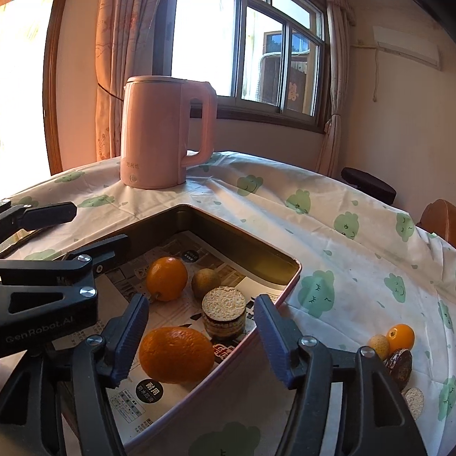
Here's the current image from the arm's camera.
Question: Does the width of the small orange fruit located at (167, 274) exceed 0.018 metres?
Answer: Yes.

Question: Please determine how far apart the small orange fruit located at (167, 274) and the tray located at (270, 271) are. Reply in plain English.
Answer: Looks like 0.098 metres.

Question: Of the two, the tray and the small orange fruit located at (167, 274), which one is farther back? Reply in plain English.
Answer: Probably the tray.

